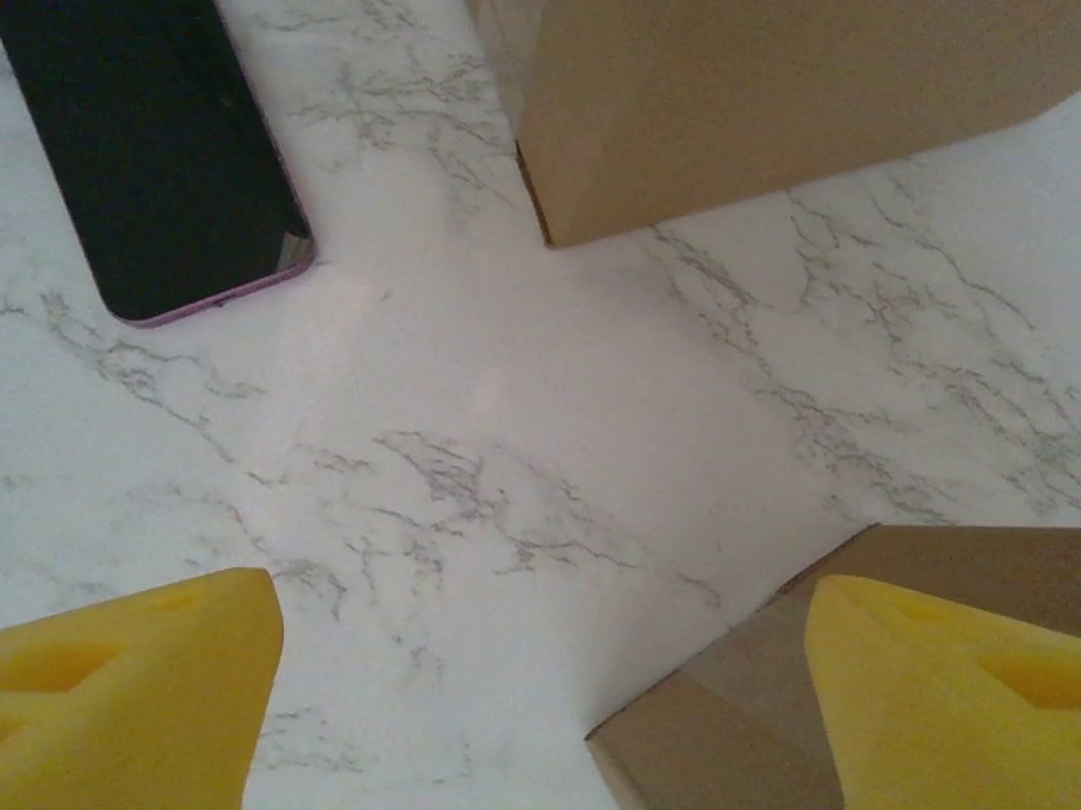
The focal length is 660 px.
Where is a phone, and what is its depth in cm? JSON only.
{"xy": [159, 154], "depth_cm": 22.5}
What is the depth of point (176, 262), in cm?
22.0
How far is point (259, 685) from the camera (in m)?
0.09
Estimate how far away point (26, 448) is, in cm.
21.2
